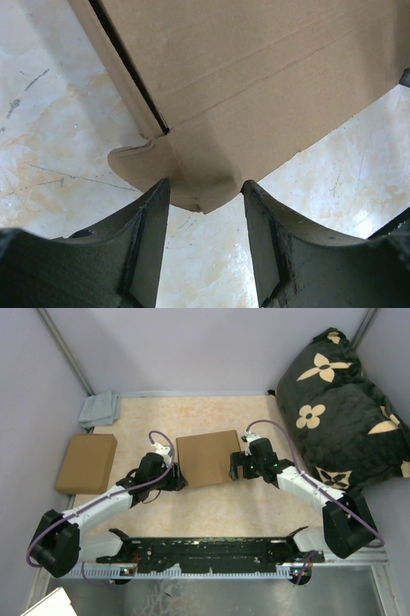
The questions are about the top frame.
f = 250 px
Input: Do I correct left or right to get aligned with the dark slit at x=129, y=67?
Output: Left!
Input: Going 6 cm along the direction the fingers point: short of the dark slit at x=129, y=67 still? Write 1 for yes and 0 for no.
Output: 0
